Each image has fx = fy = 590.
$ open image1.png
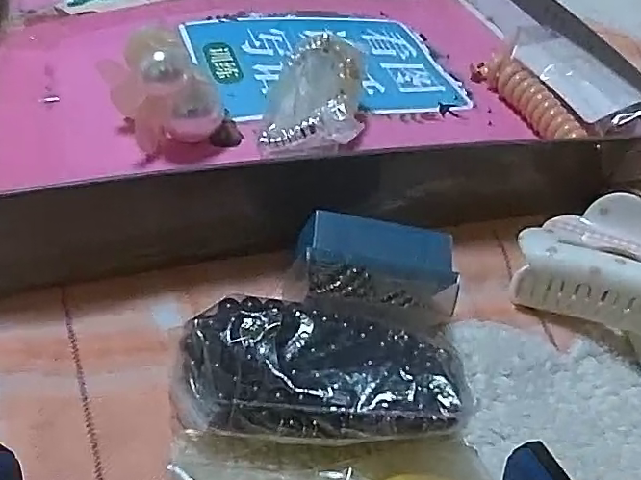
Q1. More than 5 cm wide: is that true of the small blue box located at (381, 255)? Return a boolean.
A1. False

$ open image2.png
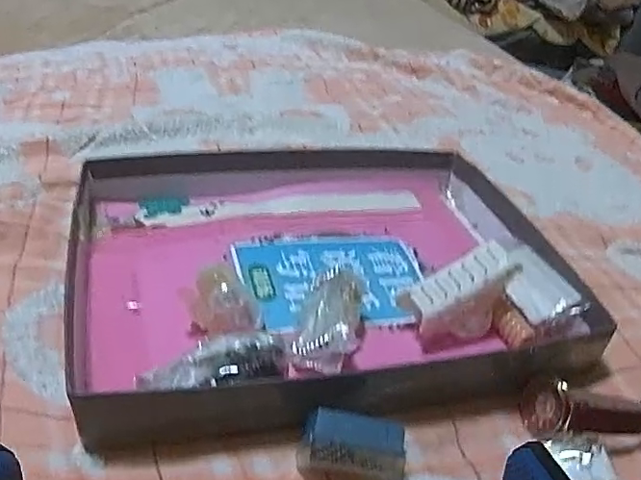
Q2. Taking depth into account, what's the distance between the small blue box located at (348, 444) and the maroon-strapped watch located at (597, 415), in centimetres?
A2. The maroon-strapped watch located at (597, 415) lies at a distance from the small blue box located at (348, 444) of about 14.3 cm.

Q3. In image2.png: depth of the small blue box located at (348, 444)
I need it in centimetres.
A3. From where the picture was taken, the small blue box located at (348, 444) is about 24.6 cm away.

